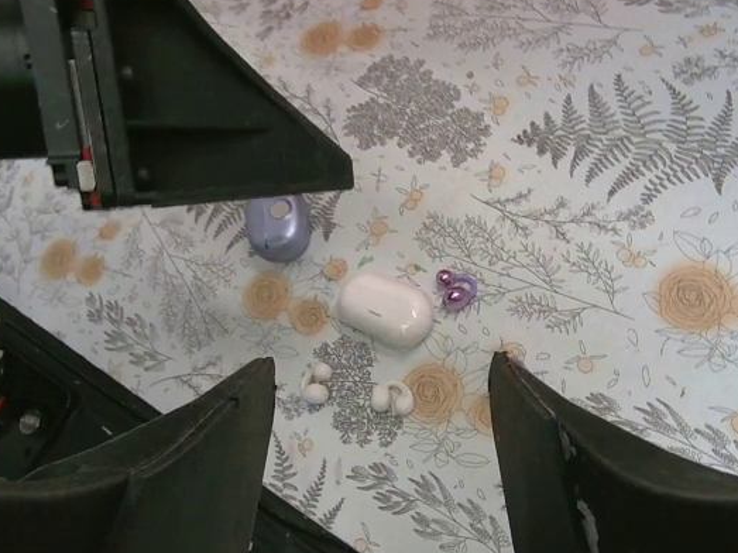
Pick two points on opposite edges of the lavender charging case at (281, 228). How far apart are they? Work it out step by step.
True span: about 4.6 cm
Edge pixels: (247, 231), (309, 227)
Span in pixels = sqrt((309 - 247)^2 + (231 - 227)^2) = 62 px
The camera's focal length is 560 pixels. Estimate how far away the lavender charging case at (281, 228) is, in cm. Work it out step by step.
Distance = focal length * true span / span in pixels = 560 * 4.6 / 62 = 41.5 cm
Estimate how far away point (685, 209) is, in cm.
35.4
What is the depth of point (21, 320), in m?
0.48
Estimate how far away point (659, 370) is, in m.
0.33
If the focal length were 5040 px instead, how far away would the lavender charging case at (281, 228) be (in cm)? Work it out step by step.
Distance = focal length * true span / span in pixels = 5040 * 4.6 / 62 = 373.9 cm
